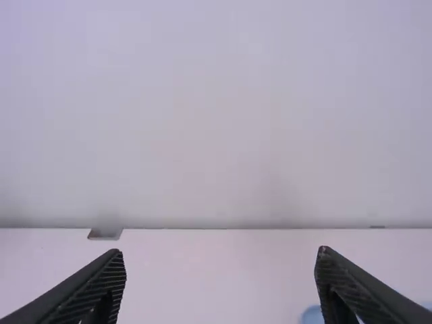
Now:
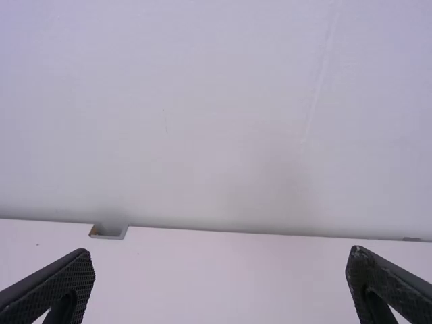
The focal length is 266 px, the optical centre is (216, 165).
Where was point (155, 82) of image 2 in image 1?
[142, 98]
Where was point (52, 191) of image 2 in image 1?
[54, 200]
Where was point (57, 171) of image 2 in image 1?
[59, 180]
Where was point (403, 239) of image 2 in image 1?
[369, 228]
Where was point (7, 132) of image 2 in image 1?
[16, 148]
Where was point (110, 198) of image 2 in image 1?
[106, 204]
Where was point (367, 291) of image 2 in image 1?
on the gripper
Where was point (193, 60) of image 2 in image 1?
[172, 79]
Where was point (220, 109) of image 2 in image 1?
[197, 119]
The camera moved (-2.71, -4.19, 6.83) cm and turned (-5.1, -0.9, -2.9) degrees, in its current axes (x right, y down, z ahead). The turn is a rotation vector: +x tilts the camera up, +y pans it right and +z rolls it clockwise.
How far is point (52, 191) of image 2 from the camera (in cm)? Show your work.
Match in image 1: (54, 200)
Lens distortion: small
Without the rotation = (54, 200) rotated by (5.1, 0.9, 2.9) degrees = (60, 168)
Parallax in y = 168 - 191 = -23 px
Pixels from centre = 168 - 165 = 3 px
Depth = (focal length × move down - pixels from centre × move ahead) / parallax = (266 × (-4.19) - 3 × 6.83) / (-23) = (-1114.54 - 20.49) / (-23) = -1135.03 / (-23) = 49.3 cm
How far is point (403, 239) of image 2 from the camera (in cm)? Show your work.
Match in image 1: (369, 228)
Lens distortion: small
Without the rotation = (369, 228) rotated by (5.1, 0.9, 2.9) degrees = (369, 212)
Parallax in x = 369 - 403 = -34 px
Pixels from centre = 369 - 216 = 153 px
Depth = (focal length × move right - pixels from centre × move ahead) / parallax = (266 × (-2.71) - 153 × 6.83) / (-34) = (-720.86 - 1044.99) / (-34) = -1765.85 / (-34) = 51.9 cm
